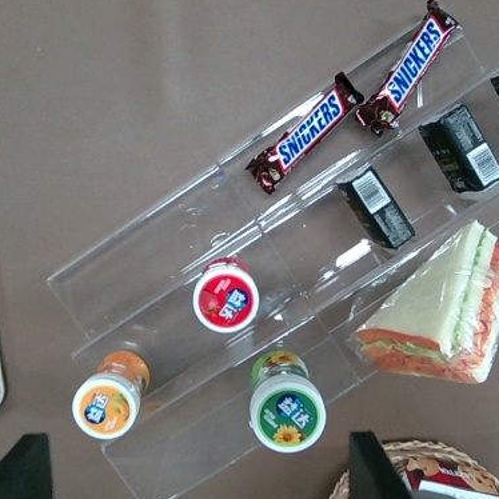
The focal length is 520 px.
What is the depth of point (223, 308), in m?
0.428
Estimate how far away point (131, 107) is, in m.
0.572
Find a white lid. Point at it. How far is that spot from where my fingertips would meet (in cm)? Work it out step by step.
Where the fingertips would meet: pixel (204, 437), depth: about 15.5 cm
White lid: pixel (282, 383), depth: about 37.4 cm
Forward = object depth - fingertip depth = 37.4 - 15.5 = 21.9 cm
Right of the fingertips: about 4.3 cm
Down from the fingertips: about 3.6 cm
Distance = sqrt(forward^2 + right^2 + down^2) = sqrt(21.9^2 + 4.3^2 + 3.6^2) = 22.6 cm
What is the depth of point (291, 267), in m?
0.591
